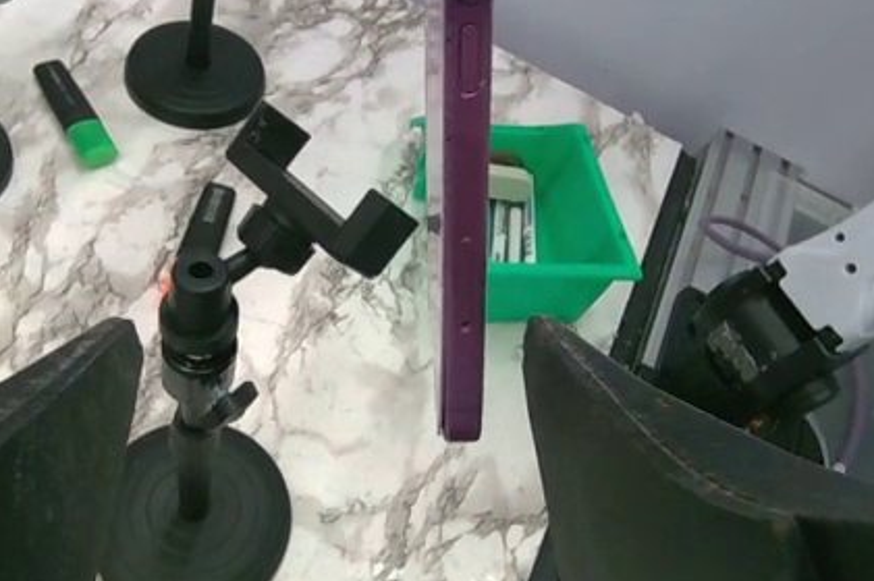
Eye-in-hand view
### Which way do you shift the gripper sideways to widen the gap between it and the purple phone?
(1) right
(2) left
(2) left

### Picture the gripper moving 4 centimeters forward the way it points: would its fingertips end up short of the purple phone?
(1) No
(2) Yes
(1) No

